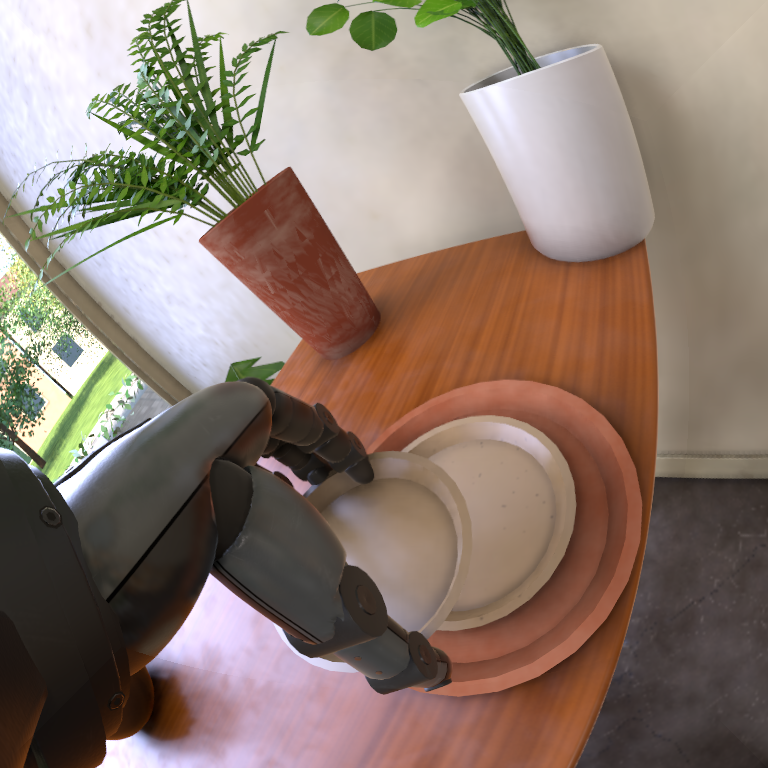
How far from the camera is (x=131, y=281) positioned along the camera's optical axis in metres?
1.170

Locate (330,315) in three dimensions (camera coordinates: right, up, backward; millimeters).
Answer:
(-58, 75, -416)

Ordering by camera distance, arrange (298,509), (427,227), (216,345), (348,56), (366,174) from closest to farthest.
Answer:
(298,509)
(348,56)
(366,174)
(427,227)
(216,345)

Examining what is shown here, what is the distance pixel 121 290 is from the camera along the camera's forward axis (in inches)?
50.27

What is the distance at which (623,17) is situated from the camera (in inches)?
8.32

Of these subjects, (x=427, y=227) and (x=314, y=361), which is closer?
(x=314, y=361)

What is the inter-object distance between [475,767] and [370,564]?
13.0 centimetres

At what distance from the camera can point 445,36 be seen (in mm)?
314

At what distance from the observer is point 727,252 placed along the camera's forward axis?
0.351m

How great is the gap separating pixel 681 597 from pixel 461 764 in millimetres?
795

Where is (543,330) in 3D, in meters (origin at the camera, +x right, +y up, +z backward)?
(0.134, 0.045, -0.307)

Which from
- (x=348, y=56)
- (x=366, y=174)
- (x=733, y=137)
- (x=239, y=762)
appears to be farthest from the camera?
(x=366, y=174)

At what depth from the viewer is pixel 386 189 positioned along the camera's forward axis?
535mm

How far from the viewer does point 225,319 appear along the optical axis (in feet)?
3.576

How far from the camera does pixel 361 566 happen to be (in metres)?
0.164

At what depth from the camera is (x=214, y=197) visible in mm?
682

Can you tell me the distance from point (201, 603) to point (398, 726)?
237 mm

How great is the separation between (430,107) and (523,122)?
0.210m

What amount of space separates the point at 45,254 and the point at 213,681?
2.043m

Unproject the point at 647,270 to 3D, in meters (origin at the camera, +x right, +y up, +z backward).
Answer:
(0.234, 0.101, -0.280)

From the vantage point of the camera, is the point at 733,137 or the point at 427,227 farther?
the point at 427,227

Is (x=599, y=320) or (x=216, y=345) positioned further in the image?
(x=216, y=345)

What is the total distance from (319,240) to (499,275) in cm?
19.4
